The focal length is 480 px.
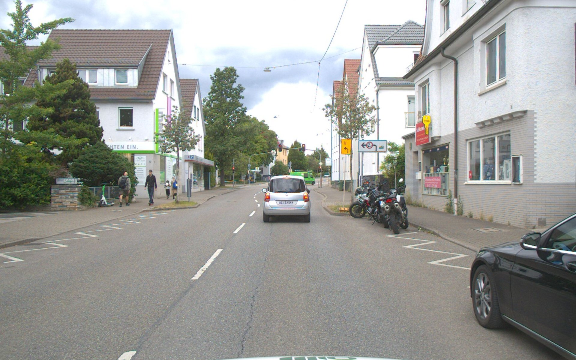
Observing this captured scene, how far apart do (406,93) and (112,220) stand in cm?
2162

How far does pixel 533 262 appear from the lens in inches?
167

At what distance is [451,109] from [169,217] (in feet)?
39.4

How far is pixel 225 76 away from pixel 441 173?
60253 mm

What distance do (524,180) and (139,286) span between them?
10.8 meters

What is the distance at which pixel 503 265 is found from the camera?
480cm

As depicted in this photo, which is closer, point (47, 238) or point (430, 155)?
point (47, 238)

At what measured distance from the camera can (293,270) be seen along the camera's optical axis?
817cm

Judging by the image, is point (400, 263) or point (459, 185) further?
point (459, 185)

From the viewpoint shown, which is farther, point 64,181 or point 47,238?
point 64,181

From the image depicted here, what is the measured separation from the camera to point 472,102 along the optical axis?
17116 mm

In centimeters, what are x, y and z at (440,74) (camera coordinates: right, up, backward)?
(620, 411, -2036)

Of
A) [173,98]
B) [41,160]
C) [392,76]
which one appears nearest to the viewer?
[41,160]

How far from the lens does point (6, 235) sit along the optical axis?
12962mm

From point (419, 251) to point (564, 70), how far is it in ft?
22.5

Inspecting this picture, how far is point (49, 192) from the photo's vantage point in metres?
21.9

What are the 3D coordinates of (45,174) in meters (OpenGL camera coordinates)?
(-11.18, 0.13, -21.94)

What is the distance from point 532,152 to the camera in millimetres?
13089

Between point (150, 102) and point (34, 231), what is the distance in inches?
832

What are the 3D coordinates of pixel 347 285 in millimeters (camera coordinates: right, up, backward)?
(802, -1507, -7066)

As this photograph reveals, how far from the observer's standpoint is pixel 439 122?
20331mm

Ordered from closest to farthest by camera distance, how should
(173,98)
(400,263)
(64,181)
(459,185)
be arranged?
(400,263) < (459,185) < (64,181) < (173,98)

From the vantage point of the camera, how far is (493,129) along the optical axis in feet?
50.4
